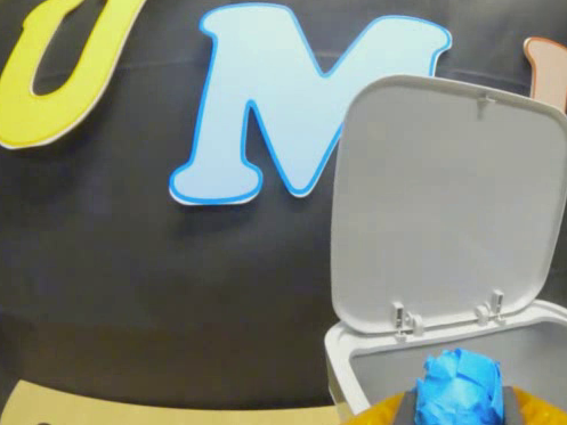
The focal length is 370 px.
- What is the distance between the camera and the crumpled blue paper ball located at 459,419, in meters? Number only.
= 0.102
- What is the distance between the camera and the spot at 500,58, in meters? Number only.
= 0.538
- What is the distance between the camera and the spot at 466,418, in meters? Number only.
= 0.101
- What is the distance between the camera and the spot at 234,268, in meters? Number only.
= 0.560
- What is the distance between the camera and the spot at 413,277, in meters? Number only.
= 0.272
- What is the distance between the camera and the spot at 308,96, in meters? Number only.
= 0.522
